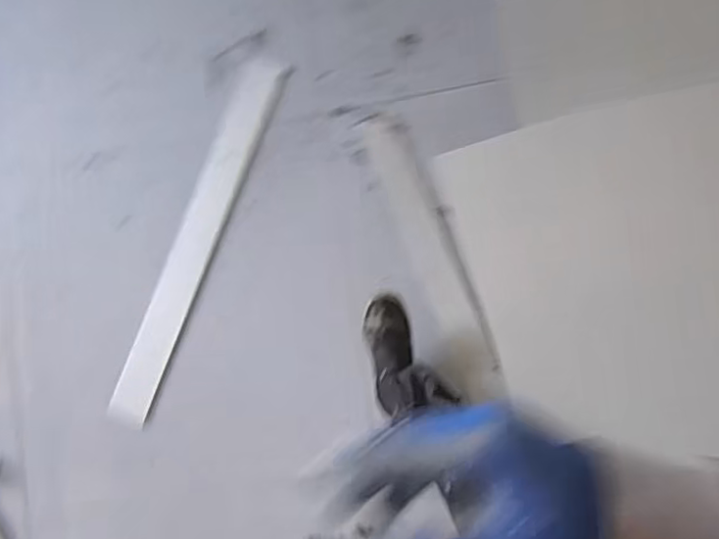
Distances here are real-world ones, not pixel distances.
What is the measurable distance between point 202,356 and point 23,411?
419 millimetres

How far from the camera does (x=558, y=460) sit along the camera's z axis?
30.1 centimetres

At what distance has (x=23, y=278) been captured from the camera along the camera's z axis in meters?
1.457

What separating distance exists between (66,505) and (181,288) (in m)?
0.536

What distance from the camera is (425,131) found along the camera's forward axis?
4.528 ft

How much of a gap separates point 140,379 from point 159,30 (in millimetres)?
848

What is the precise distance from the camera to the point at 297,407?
1.420 metres

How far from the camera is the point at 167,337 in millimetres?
1426

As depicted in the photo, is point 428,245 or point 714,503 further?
point 428,245

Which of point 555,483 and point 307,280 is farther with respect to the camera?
point 307,280

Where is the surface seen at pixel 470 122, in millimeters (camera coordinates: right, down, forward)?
(231, -307, 1344)

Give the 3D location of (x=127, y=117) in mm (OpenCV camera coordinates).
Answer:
(-563, -370, 1569)

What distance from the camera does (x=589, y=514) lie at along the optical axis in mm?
293

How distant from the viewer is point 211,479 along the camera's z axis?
55.80 inches

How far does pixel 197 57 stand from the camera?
1.584 metres

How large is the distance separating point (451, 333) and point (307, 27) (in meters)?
0.749

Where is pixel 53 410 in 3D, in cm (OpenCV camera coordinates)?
(-67.9, 31.2, 143.1)

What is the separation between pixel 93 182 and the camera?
1.524 meters

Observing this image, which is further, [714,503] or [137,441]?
[137,441]

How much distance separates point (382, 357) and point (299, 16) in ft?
2.576

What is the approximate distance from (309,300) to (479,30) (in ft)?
2.300
